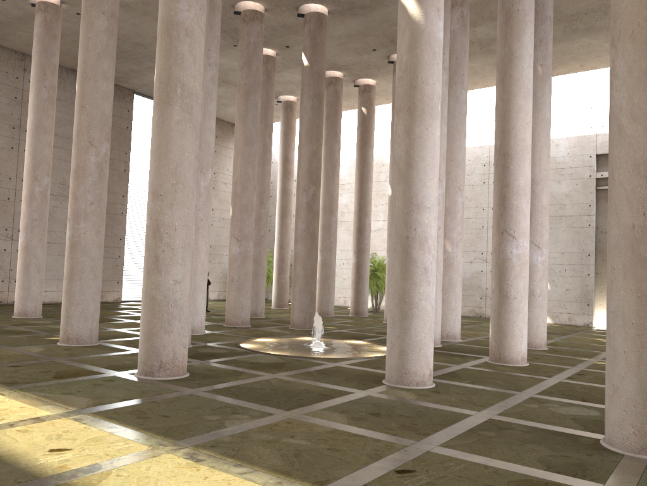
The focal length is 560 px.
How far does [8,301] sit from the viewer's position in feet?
75.7

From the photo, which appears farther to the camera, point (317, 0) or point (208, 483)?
point (317, 0)

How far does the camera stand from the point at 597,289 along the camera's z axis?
2374 centimetres

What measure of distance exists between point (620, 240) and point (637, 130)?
4.04 ft

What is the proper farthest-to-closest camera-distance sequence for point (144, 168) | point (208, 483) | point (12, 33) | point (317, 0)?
point (144, 168), point (12, 33), point (317, 0), point (208, 483)

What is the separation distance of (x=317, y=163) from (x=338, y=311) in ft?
35.2

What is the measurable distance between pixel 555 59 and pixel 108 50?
16837mm

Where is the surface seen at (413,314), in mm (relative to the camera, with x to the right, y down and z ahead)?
(1479, 1168, 9207)

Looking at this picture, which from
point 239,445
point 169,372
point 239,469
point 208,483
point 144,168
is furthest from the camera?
point 144,168

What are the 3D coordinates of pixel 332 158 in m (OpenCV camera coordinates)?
(0.37, -3.61, 23.99)

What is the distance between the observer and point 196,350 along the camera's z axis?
40.2ft

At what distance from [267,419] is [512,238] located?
753 cm

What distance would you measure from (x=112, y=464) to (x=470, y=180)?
80.1 feet

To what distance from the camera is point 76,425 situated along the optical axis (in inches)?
246

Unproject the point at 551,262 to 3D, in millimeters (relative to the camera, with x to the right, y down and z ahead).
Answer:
(10075, 850, 24715)

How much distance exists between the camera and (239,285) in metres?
17.8

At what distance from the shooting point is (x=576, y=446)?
6.24 metres

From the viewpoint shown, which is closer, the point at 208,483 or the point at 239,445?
the point at 208,483

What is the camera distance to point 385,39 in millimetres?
20690

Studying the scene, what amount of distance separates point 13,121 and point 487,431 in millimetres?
23345

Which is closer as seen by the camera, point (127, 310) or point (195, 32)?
point (195, 32)

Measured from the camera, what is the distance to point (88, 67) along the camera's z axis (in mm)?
12554

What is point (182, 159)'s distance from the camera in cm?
926
